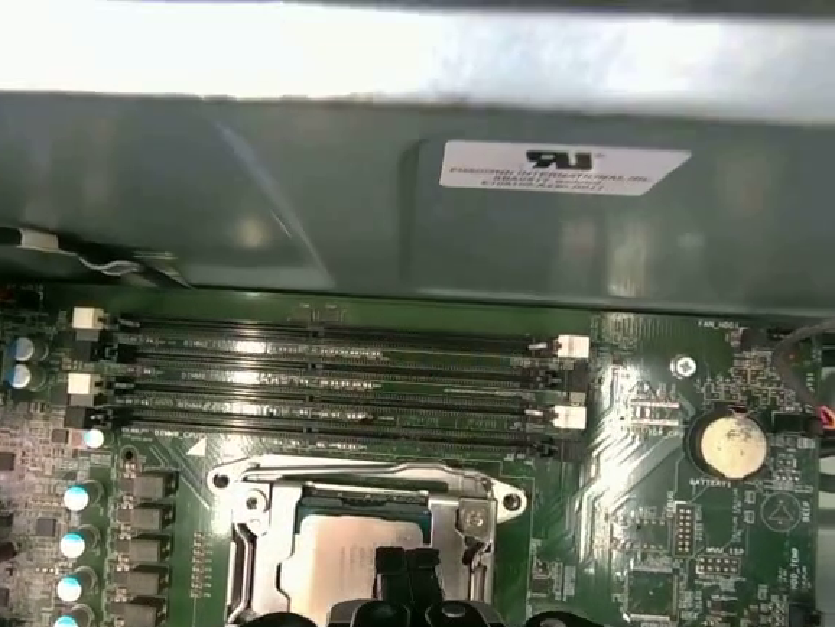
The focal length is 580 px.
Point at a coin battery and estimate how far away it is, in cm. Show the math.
Location: (727, 441)
Edges: (697, 453), (767, 441)
Span in pixels = √((767 − 697)² + (453 − 441)²) = 71 px
Actual span ≈ 2.2 cm
Depth = focal length × actual span ÷ span in pixels = 580 × 2.2 ÷ 71 = 18.0 cm
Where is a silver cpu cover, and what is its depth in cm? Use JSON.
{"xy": [253, 538], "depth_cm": 18.2}
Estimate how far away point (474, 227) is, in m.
0.107
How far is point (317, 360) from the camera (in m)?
0.186
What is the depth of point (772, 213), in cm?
8.4
